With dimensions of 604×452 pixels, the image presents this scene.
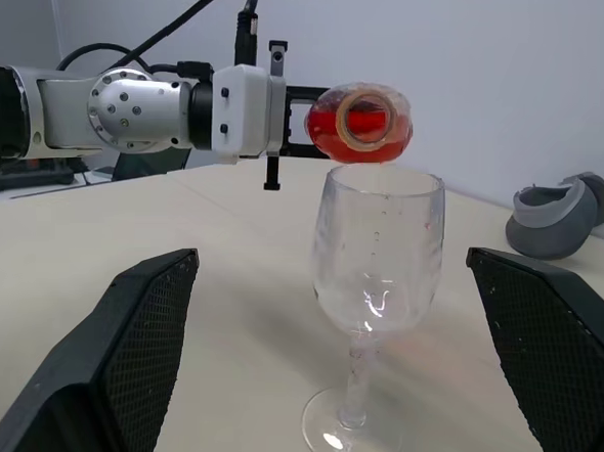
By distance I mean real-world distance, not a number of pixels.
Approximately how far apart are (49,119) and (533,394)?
297mm

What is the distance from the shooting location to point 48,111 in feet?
0.84

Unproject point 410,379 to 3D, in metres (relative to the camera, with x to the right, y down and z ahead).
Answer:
(0.084, 0.119, 0.313)

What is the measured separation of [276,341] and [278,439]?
3.68 inches

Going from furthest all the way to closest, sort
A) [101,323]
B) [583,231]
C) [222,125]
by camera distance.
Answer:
[583,231] → [222,125] → [101,323]

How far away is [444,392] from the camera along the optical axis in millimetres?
305

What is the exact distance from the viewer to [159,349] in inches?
2.88

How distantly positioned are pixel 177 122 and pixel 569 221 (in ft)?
1.47

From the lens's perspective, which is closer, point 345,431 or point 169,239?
point 345,431

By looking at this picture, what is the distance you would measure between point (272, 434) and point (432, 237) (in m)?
0.17

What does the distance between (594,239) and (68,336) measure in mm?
650

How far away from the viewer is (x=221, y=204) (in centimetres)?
61.4

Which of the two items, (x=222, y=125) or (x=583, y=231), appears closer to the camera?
(x=222, y=125)

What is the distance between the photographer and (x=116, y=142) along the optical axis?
26.5 cm

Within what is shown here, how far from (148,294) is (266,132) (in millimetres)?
168

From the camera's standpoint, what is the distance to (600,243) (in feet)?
1.77

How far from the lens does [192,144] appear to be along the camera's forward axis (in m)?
0.28

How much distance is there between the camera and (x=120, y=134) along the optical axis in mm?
261

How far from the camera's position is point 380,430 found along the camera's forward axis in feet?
0.89

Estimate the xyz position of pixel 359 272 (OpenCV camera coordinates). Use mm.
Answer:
(29, 23, 202)

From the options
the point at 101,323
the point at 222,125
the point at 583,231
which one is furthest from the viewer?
the point at 583,231

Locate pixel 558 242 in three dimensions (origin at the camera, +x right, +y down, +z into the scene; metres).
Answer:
(0.301, 0.020, 0.475)

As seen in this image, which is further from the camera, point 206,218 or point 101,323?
point 206,218
